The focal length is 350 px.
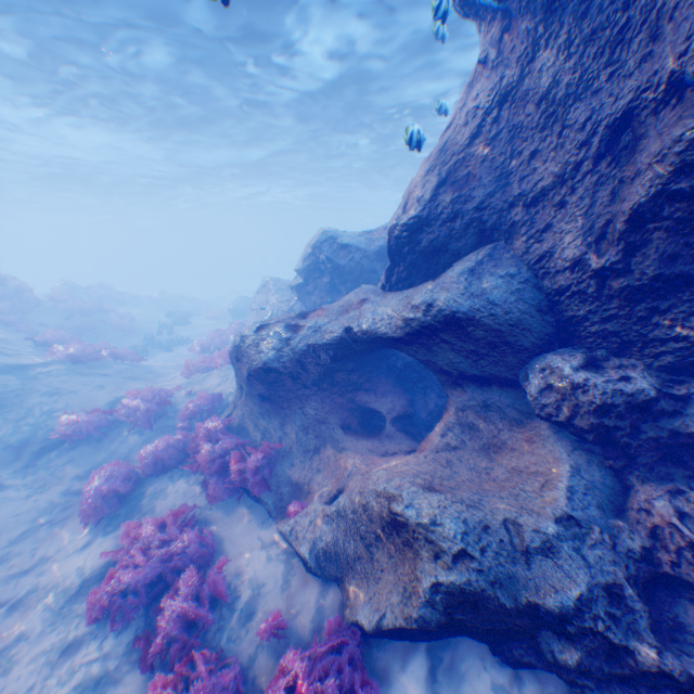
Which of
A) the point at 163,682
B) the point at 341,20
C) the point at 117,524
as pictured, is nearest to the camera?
the point at 163,682

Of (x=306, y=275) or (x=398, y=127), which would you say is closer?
(x=306, y=275)

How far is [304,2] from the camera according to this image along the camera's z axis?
11750mm

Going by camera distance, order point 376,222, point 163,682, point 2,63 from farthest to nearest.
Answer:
point 376,222 > point 2,63 > point 163,682

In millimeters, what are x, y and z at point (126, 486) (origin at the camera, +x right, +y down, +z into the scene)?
(-5097, 3219, 8016)

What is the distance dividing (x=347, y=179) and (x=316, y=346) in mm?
34210

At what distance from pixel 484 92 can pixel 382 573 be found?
7.54 m

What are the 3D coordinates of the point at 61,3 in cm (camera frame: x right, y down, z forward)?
(-950, -1141, 1154)

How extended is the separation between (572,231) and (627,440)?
2809mm

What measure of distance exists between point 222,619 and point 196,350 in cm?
1465

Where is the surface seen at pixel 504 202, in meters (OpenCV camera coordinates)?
(2.54, -2.33, 5.58)

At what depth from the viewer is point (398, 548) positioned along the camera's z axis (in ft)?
15.3

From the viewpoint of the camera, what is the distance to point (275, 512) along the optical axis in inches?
271

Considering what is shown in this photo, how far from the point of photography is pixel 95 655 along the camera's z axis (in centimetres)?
522

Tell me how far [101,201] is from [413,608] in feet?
187

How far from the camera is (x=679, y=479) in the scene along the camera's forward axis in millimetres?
4145

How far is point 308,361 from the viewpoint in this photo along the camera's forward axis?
291 inches

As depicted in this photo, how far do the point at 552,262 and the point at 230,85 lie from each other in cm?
1881

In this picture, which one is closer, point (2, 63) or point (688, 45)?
point (688, 45)

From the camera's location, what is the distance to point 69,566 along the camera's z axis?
6680mm

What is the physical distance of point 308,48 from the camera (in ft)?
46.7

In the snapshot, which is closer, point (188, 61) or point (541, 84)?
point (541, 84)

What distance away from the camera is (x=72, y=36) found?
43.2 ft
